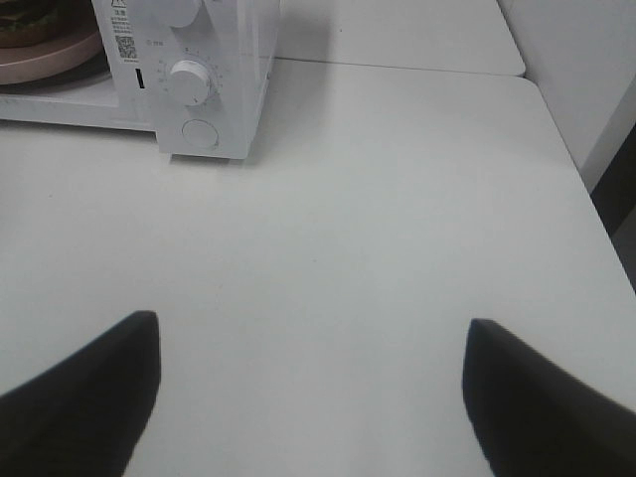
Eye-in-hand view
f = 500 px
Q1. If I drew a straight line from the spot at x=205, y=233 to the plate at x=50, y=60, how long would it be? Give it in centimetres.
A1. approx. 24.7 cm

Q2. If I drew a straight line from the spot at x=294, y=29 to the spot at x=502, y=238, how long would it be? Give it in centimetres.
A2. approx. 46.0 cm

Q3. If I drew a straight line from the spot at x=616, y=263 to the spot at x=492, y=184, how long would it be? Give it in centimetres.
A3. approx. 13.6 cm

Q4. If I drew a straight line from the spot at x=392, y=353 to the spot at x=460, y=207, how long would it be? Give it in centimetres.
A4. approx. 18.6 cm

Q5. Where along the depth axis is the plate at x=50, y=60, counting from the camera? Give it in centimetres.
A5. approx. 51.0 cm

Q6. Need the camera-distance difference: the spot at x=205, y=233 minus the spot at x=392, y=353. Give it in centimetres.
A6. approx. 7.7 cm

